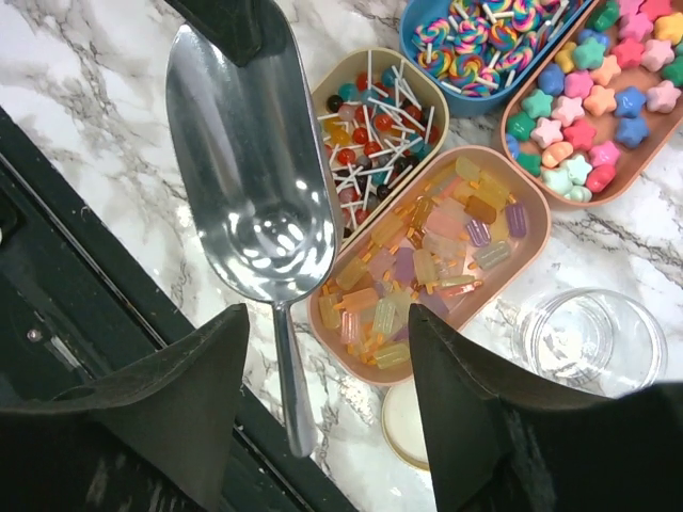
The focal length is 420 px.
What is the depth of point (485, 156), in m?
0.307
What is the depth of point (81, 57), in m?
0.386
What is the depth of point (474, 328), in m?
0.340
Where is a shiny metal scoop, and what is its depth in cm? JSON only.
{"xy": [252, 162], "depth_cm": 16.3}
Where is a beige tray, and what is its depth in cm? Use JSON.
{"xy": [527, 248], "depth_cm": 31.9}
